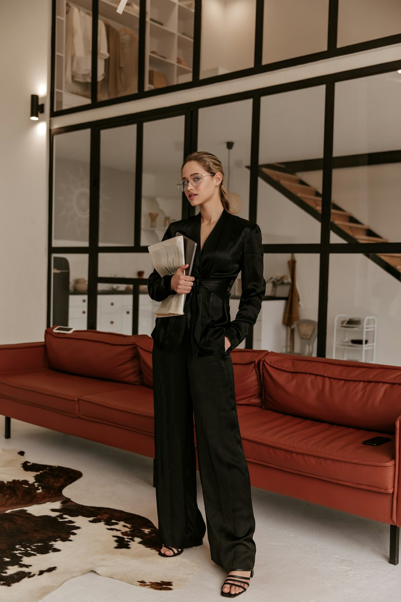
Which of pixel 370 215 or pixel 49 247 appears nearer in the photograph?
pixel 370 215

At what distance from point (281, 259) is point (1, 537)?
2.63 m

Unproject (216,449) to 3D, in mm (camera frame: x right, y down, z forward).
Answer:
(61, 557, 2188)

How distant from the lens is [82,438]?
3.80 meters

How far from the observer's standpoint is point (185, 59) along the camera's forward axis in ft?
15.7

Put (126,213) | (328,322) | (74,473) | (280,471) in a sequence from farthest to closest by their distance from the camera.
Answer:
(126,213) → (328,322) → (74,473) → (280,471)

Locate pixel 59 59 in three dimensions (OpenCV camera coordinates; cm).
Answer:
(-141, -241, 582)

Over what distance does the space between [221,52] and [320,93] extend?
1.01 meters

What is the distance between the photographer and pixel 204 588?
7.04ft

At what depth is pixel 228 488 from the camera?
2189 millimetres

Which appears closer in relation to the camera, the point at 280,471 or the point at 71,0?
the point at 280,471

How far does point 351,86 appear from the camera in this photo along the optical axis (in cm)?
389

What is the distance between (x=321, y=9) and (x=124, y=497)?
345 centimetres

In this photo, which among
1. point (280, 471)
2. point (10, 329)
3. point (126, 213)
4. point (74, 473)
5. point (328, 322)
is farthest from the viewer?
point (10, 329)

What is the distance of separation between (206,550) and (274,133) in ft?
9.80

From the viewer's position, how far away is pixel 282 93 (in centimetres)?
424

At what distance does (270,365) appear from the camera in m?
3.25

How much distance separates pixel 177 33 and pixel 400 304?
2.90m

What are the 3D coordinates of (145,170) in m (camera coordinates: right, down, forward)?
(-0.49, -1.14, 5.12)

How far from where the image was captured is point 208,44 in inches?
184

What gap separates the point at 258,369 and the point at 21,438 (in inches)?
76.7

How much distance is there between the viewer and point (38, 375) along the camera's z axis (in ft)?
14.1
